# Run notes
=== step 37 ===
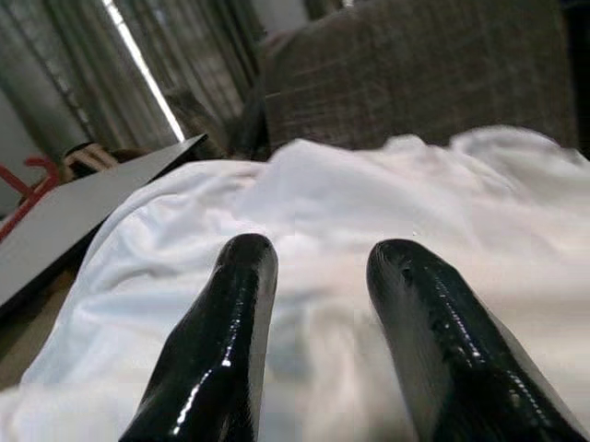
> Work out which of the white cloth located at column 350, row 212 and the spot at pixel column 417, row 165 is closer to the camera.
white cloth located at column 350, row 212
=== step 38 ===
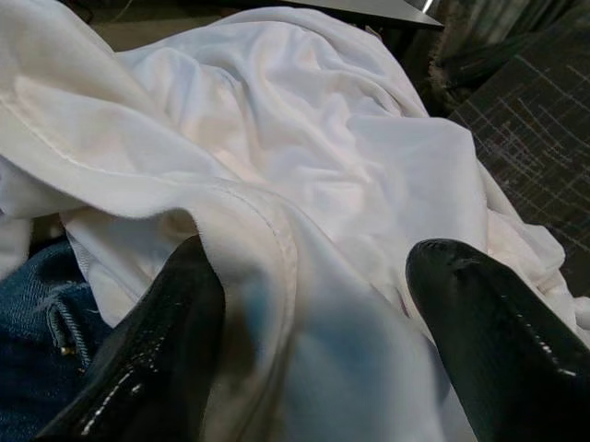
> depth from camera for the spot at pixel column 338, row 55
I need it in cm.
24.5
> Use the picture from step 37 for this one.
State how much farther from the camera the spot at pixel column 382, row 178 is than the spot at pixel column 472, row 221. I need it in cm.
3.9
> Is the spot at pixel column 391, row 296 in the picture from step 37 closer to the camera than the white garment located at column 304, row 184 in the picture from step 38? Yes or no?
yes
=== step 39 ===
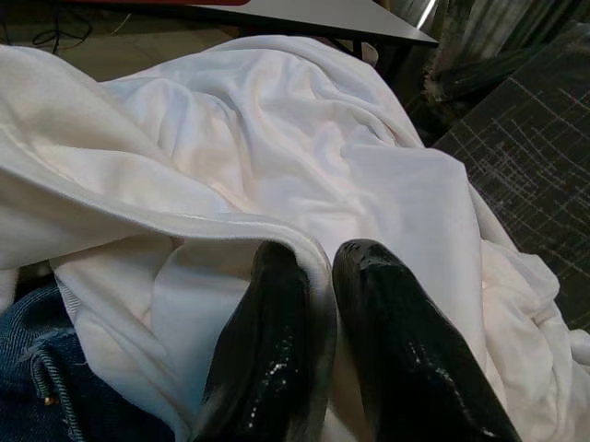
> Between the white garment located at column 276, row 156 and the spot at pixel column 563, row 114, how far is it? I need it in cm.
36.8
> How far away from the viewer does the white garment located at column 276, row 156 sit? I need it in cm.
20.6
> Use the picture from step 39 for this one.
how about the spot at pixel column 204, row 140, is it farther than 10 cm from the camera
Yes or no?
yes
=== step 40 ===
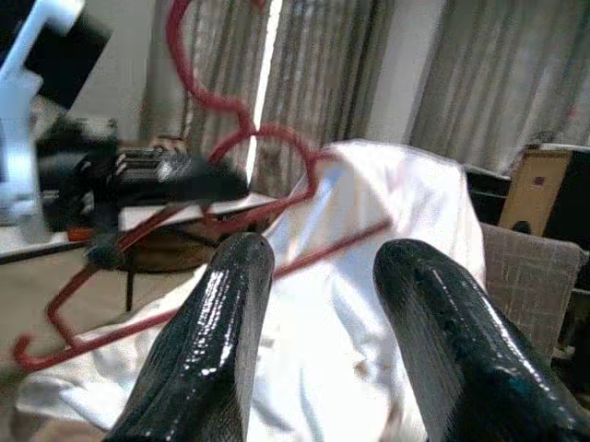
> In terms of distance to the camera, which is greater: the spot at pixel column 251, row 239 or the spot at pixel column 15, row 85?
spot at pixel column 15, row 85
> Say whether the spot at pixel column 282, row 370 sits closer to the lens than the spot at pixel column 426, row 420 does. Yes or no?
no
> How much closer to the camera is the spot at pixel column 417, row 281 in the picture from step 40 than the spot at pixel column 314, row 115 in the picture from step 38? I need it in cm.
14.0
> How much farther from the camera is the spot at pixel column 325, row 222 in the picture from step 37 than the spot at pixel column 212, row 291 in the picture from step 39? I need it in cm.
10.6
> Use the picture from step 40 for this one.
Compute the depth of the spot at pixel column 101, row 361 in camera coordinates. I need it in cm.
32.1
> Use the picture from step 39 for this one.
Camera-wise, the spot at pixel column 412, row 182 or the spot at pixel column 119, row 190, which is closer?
spot at pixel column 119, row 190
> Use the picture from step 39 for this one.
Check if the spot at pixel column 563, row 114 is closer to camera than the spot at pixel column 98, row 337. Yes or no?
no
